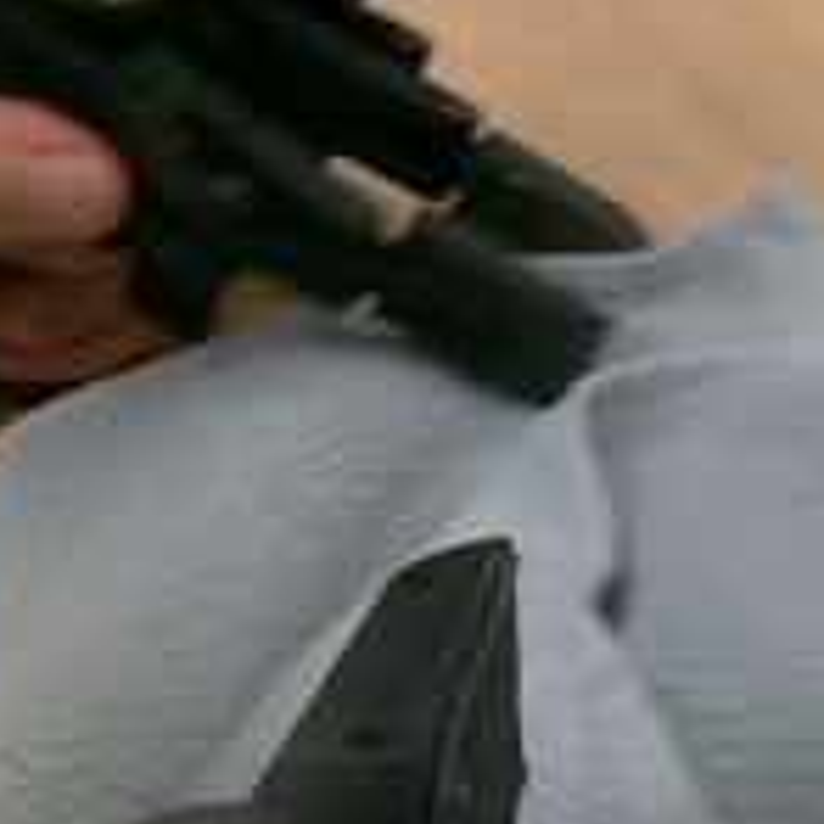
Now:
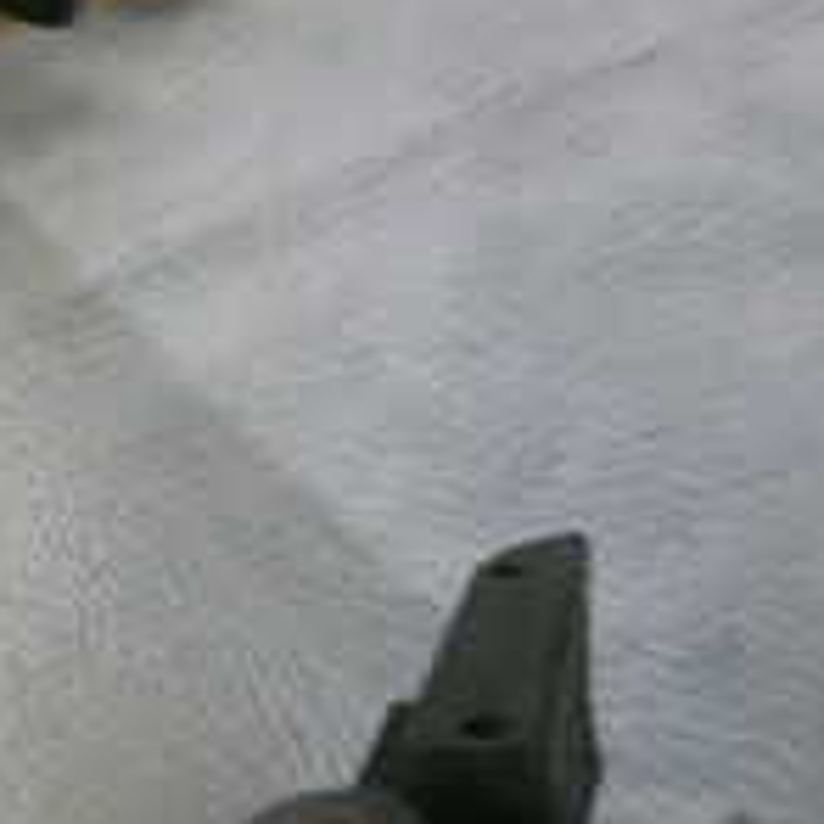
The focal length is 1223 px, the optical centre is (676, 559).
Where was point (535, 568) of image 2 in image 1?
on the gripper
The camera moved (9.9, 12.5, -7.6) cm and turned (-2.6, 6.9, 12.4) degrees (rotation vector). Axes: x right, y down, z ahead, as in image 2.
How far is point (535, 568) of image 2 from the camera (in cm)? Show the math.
Same point in image 1: it moves with the camera, so can't triangulate
Depth ≈ 9.7 cm
